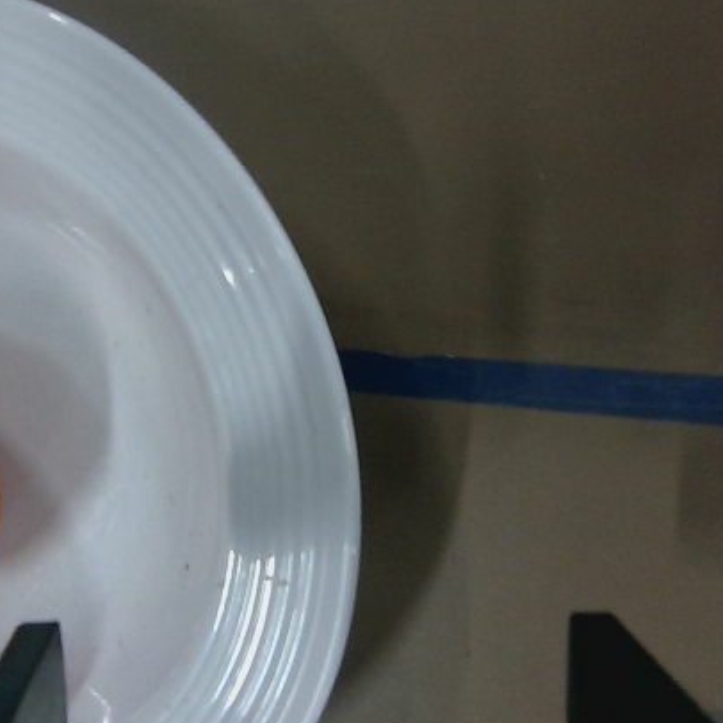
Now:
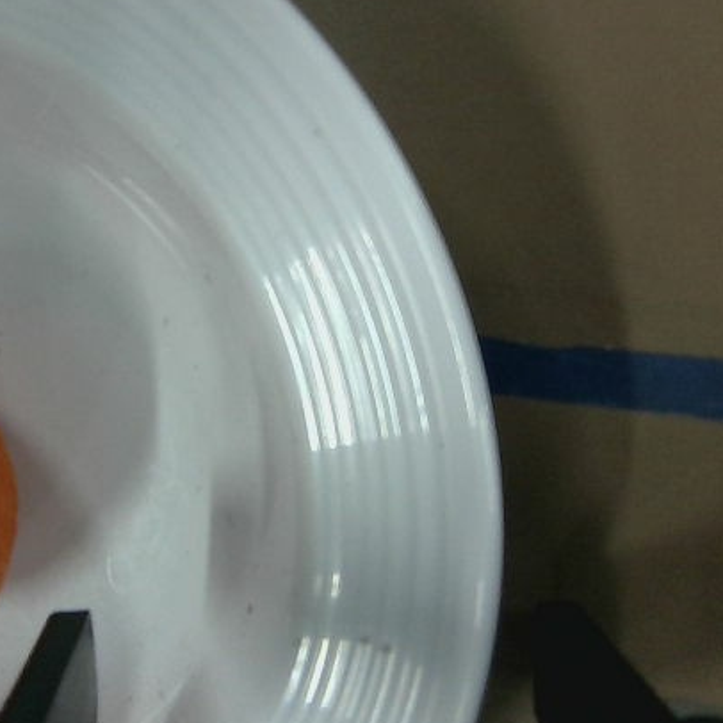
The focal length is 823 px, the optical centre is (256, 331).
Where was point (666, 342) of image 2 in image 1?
[486, 351]
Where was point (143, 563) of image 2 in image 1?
[103, 537]
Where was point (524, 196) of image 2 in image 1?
[382, 245]
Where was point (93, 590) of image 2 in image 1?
[62, 562]
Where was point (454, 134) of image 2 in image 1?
[331, 198]
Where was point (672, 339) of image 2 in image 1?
[490, 348]
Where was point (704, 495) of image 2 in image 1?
[518, 464]
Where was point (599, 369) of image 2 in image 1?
[440, 372]
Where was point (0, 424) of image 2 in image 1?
out of view
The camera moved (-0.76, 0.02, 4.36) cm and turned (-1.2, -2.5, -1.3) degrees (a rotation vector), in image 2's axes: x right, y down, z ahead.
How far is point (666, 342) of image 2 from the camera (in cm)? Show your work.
In image 1: (486, 351)
Lens distortion: small
Corrected for the turn = (486, 351) rotated by (1.2, 2.5, 1.3) degrees = (525, 340)
Parallax in x = 525 - 666 = -141 px
Pixels from centre = 525 - 256 = 269 px
Depth = (focal length * move right - pixels from centre * move ahead) / parallax = (823 * (-0.76) - 269 * 4.36) / (-141) = (-625.48 - 1172.84) / (-141) = -1798.32 / (-141) = 12.8 cm
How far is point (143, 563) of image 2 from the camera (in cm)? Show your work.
In image 1: (103, 537)
Lens distortion: small
Corrected for the turn = (103, 537) rotated by (1.2, 2.5, 1.3) degrees = (136, 514)
Parallax in y = 514 - 563 = -49 px
Pixels from centre = 514 - 331 = 183 px
Depth = (focal length * move down - pixels from centre * move ahead) / parallax = (823 * 0.02 - 183 * 4.36) / (-49) = (16.46 - 797.88) / (-49) = -781.42 / (-49) = 15.9 cm
